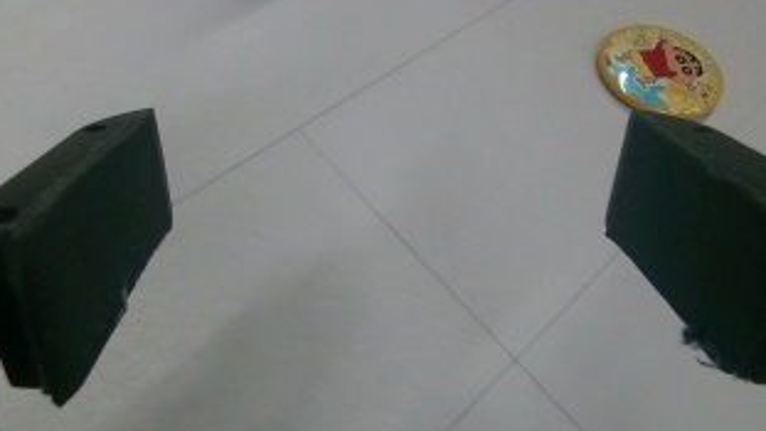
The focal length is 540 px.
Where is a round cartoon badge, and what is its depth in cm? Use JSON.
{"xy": [658, 70], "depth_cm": 18.8}
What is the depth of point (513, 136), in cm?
17.6
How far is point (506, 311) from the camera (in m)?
0.146
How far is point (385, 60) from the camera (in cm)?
18.8
